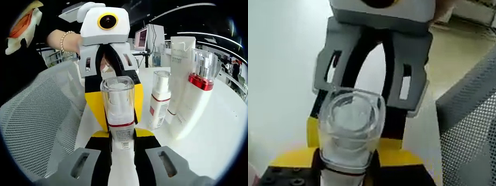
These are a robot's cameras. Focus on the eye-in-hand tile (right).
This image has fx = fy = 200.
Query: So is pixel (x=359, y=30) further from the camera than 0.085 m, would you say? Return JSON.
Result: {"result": true}
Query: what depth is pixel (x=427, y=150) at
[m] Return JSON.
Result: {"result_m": 0.223}
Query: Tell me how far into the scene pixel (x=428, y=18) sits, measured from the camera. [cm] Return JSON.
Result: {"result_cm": 12.6}
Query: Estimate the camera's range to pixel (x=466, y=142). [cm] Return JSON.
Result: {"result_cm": 23.1}
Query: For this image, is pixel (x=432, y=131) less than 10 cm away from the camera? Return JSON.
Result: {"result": false}
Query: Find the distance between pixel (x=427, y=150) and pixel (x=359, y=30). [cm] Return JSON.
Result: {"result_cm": 15.8}
